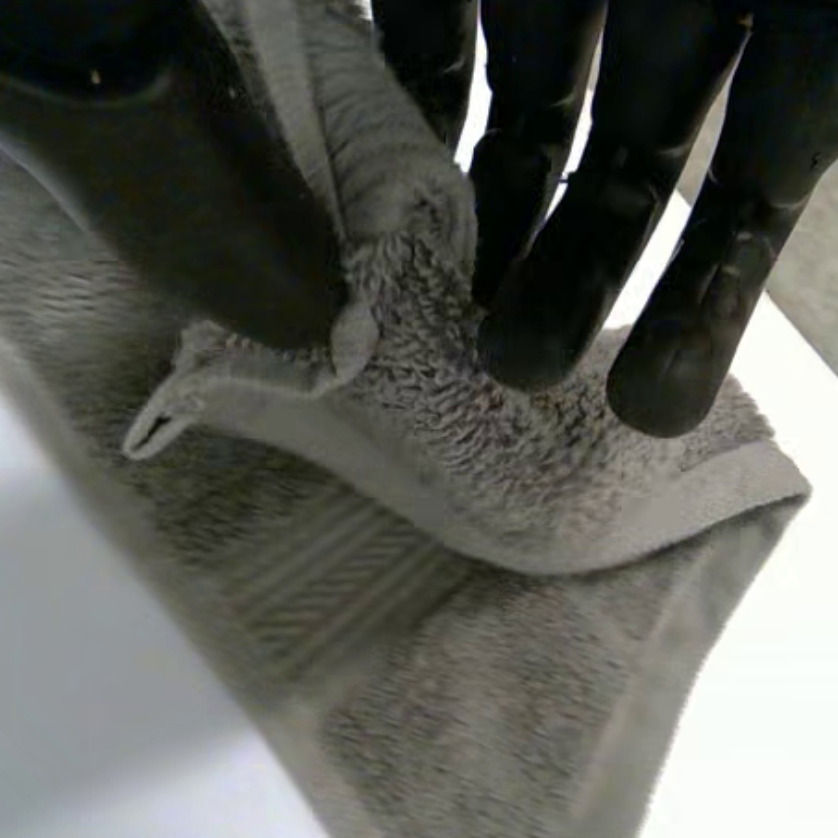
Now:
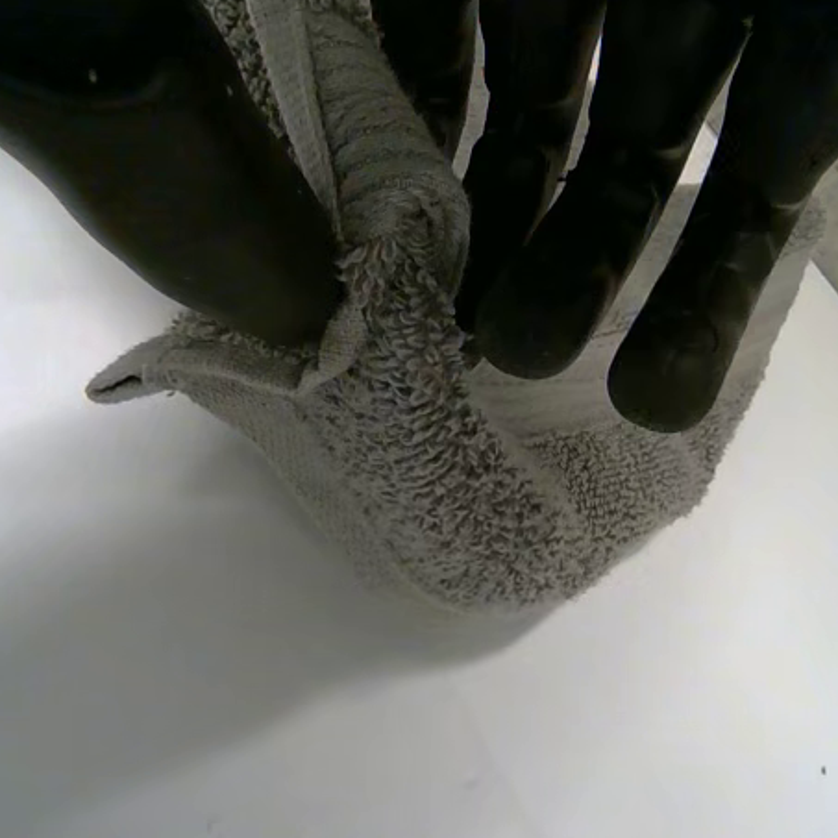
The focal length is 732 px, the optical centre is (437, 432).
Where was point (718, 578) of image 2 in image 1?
[791, 652]
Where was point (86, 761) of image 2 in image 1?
out of view
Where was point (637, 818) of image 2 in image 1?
out of view
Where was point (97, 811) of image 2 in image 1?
out of view
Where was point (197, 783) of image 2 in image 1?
out of view
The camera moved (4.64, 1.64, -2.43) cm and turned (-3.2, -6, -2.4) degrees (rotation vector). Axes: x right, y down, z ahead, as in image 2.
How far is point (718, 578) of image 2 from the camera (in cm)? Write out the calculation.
Match in image 1: (791, 652)
Lens distortion: small
Corrected for the turn = (791, 652) rotated by (3.2, 6, 2.4) degrees = (875, 636)
Disparity in x = 875 - 718 = 157 px
Pixels from centre = 875 - 437 = 438 px
Depth = (focal length * move right - pixels from centre * move ahead) / disparity = (732 * 4.64 - 438 * (-2.43)) / 157 = (3396.48 - (-1064.34)) / 157 = 4460.82 / 157 = 28.4 cm
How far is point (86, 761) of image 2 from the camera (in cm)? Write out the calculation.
Match in image 1: out of view, so can't triangulate
Depth: about 14.2 cm
